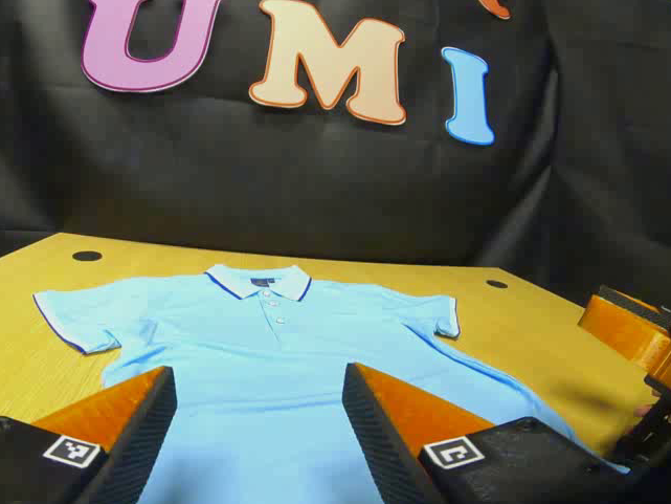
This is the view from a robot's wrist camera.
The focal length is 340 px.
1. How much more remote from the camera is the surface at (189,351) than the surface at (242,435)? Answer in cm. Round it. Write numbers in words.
Nine centimetres
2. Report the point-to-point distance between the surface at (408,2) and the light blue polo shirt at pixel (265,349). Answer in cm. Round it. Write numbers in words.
Eighty-six centimetres
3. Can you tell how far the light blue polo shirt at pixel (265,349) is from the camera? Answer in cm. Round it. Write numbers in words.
Thirty-two centimetres
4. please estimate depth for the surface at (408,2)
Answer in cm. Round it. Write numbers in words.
Fifty-seven centimetres
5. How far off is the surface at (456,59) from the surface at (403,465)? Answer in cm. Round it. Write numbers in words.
Eighty-seven centimetres
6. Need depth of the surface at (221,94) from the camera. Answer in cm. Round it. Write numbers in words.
Fifty-four centimetres
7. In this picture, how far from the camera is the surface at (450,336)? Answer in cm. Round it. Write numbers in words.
Forty centimetres
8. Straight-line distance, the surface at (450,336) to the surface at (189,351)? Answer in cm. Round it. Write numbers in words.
Thirty-one centimetres
